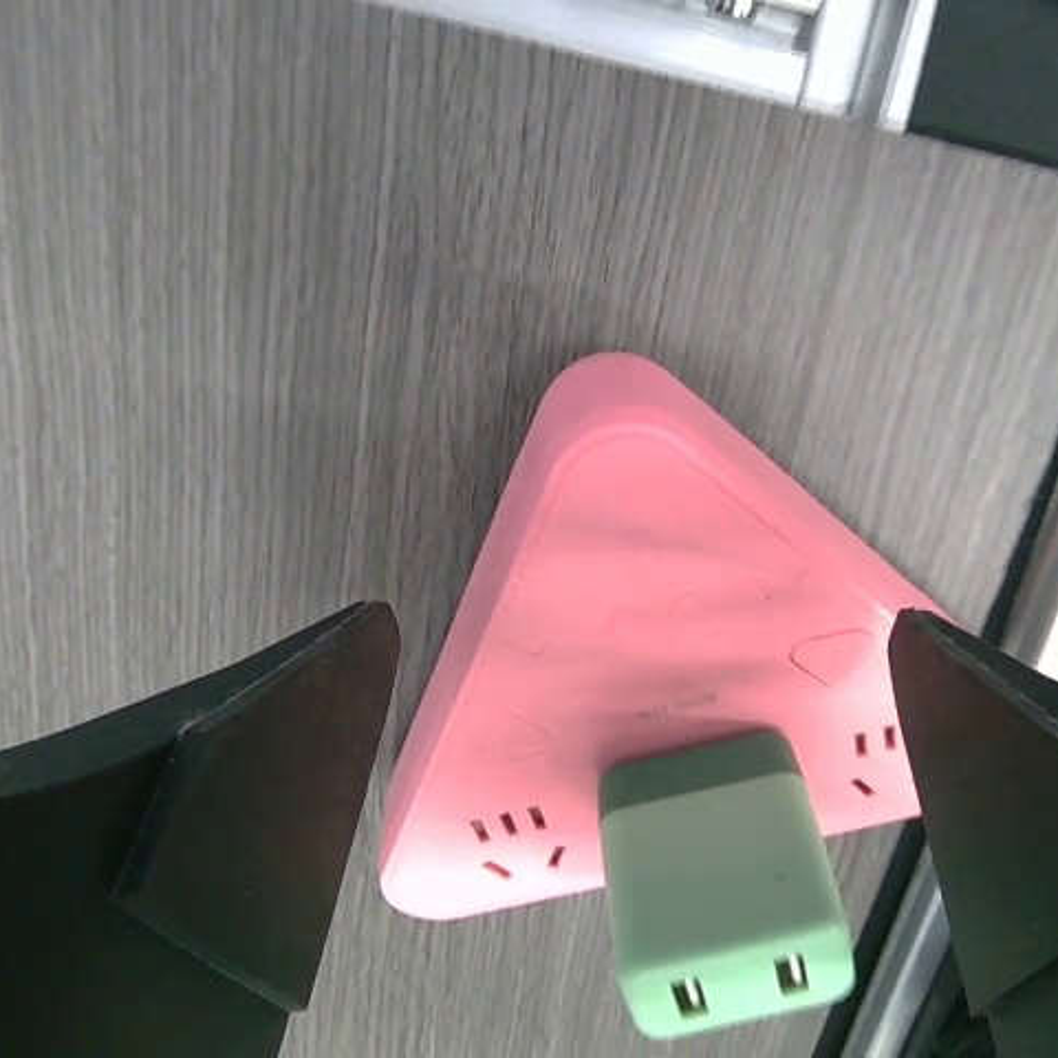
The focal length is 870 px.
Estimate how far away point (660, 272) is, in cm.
17.9
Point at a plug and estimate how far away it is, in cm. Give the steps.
Position in the image: (730, 931)
Endpoints: (608, 909), (828, 859)
Apparent size = sqrt((828 - 608)^2 + (909 - 859)^2) = 226 px
Real size ≈ 4.0 cm
Distance = focal length * real size / apparent size = 870 * 4.0 / 226 = 15.4 cm
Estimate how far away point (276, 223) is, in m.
0.169
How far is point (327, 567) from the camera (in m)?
0.196
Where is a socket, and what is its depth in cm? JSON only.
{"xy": [666, 600], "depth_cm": 15.0}
